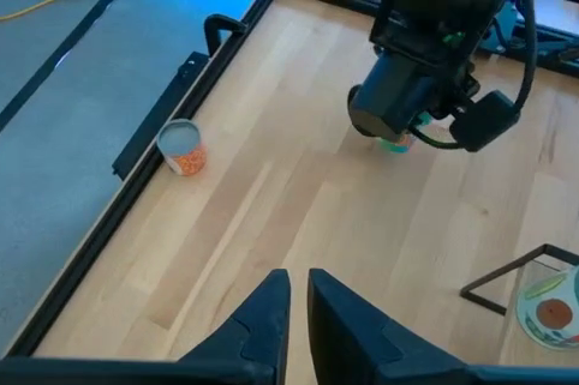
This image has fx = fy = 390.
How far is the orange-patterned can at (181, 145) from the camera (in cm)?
56.8
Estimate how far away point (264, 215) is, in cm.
57.4
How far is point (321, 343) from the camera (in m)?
0.088
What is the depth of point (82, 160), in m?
1.604
